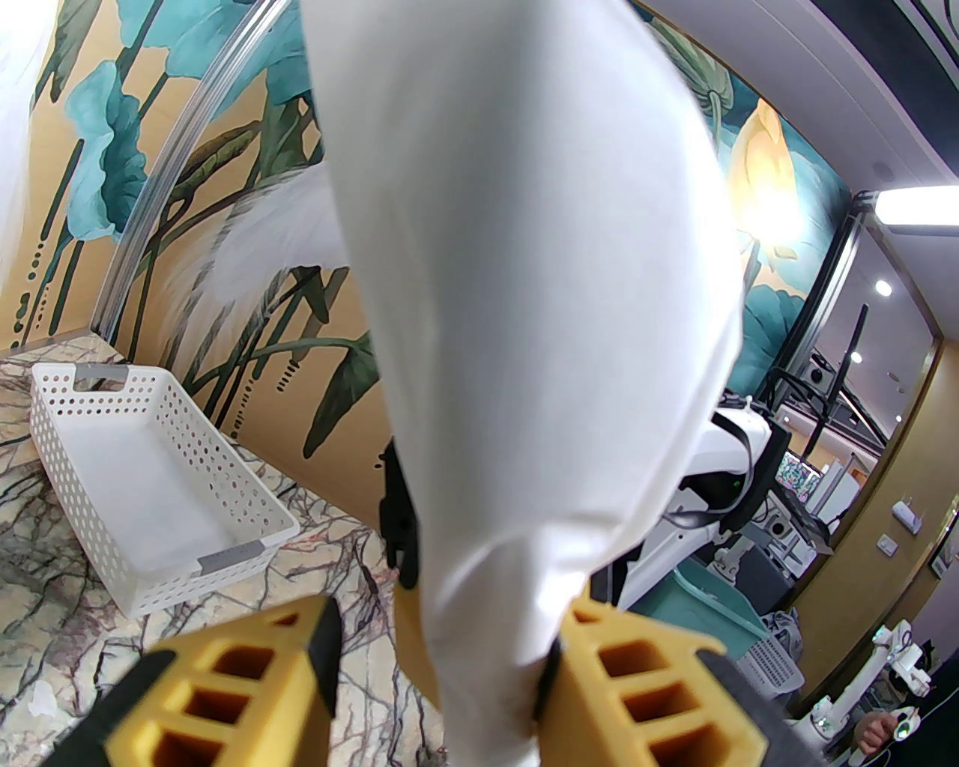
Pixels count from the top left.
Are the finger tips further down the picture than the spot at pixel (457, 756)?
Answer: no
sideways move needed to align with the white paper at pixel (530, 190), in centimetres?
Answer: 1.6 centimetres to the right
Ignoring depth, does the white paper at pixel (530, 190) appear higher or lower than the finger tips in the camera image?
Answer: higher
